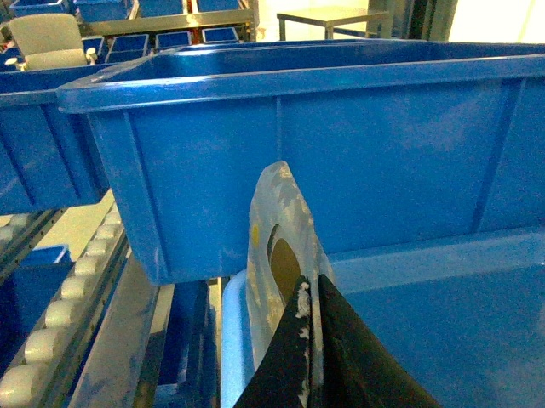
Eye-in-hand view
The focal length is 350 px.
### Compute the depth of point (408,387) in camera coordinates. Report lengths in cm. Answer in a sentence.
Point (408,387) has a depth from the camera of 6.1 centimetres.

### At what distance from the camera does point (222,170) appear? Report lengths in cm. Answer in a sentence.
The depth of point (222,170) is 25.7 centimetres.

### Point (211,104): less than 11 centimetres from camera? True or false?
False

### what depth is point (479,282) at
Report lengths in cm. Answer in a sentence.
From where the picture was taken, point (479,282) is about 30.8 centimetres away.

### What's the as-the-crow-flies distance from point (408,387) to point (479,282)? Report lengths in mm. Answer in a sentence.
As the crow flies, point (408,387) to point (479,282) is 295 millimetres.

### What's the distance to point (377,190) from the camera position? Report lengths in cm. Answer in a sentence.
In this image, the depth of point (377,190) is roughly 29.1 centimetres.

